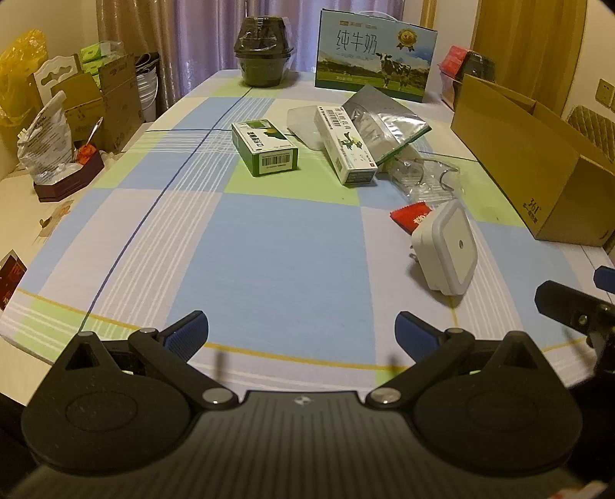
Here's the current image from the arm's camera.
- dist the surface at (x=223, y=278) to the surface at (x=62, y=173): 37 inches.
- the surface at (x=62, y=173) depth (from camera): 28 inches.
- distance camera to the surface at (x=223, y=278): 9 inches.
